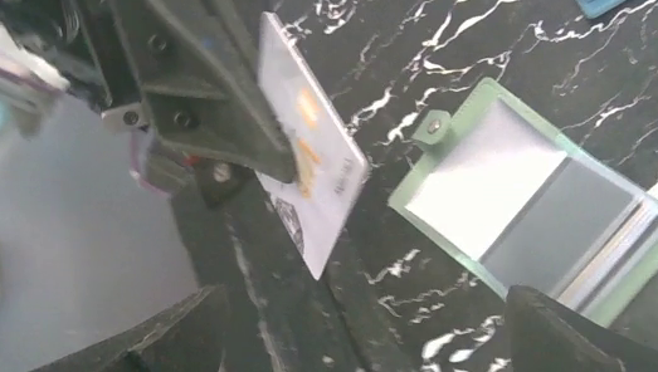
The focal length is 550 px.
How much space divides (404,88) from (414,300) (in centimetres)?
17.0

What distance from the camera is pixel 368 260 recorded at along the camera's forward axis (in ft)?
1.344

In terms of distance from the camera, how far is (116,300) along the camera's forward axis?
1.899 feet

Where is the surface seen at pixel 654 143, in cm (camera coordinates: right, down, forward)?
(19.6, -2.6, 31.4)

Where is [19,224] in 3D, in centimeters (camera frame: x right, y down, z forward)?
(-40.9, 5.3, 75.3)

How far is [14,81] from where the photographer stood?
30.11 inches

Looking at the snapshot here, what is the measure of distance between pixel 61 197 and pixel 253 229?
1.134 feet

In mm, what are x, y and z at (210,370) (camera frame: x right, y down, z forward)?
(-28, 45, 132)

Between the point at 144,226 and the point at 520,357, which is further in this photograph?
the point at 144,226

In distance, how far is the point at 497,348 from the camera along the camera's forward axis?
0.331 metres

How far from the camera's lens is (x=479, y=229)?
345 millimetres

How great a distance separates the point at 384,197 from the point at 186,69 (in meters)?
0.235

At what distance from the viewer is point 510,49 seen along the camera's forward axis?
1.289ft

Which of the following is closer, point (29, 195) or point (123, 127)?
point (123, 127)

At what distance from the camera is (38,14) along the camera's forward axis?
0.949ft

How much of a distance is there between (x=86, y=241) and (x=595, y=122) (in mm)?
552

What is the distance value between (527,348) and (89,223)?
619 mm

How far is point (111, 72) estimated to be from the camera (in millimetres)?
224

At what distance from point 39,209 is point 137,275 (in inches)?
9.81

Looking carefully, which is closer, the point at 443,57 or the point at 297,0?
the point at 443,57

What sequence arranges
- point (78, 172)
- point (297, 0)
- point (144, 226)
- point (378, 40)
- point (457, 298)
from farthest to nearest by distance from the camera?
point (78, 172) → point (144, 226) → point (297, 0) → point (378, 40) → point (457, 298)

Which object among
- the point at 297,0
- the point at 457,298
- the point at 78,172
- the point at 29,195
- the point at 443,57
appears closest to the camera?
the point at 457,298

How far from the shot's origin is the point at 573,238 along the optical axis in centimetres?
30.2
